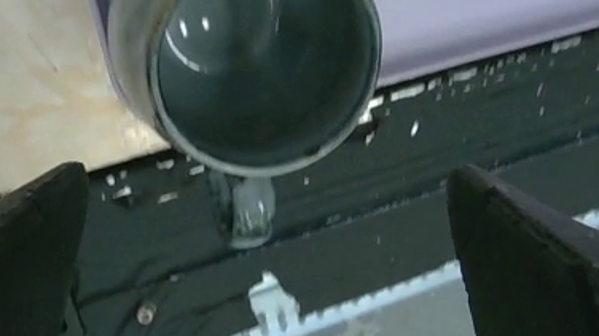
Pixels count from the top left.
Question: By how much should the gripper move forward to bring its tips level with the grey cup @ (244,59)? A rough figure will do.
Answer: 11 cm

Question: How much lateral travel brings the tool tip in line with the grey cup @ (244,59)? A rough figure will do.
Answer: Left by 1 cm

